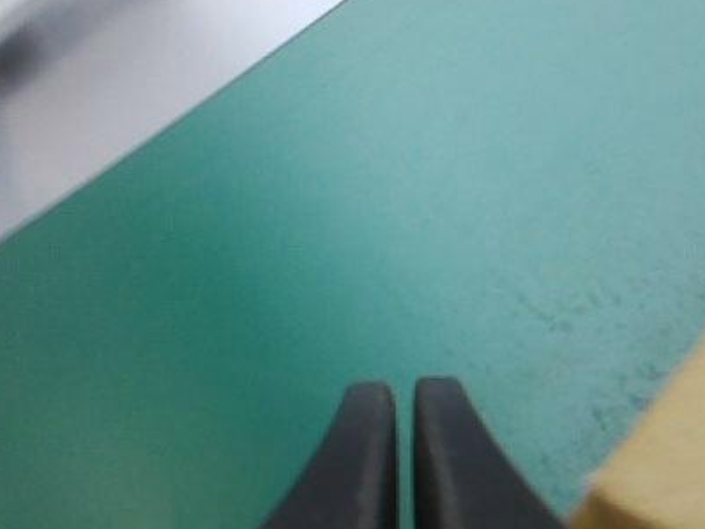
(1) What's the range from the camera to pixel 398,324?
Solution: 18.2 inches
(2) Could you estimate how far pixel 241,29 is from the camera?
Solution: 45.2 inches
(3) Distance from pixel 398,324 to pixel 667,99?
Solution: 7.4 inches
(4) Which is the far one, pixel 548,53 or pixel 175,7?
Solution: pixel 175,7
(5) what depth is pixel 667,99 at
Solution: 18.2 inches
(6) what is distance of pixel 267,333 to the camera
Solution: 19.1 inches
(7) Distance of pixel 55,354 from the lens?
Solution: 20.8 inches
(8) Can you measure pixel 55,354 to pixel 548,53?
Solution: 13.3 inches
